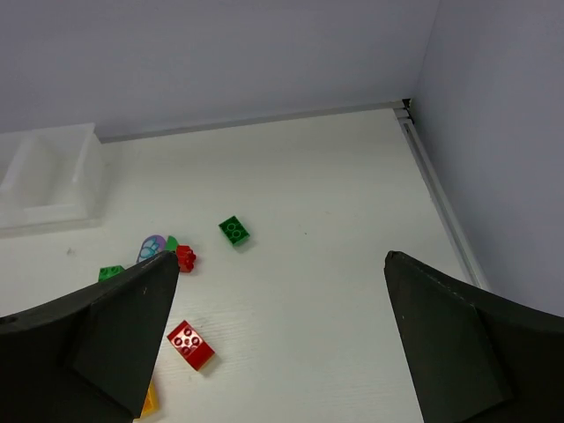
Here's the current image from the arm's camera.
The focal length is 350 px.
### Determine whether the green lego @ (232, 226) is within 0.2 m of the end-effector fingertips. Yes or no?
no

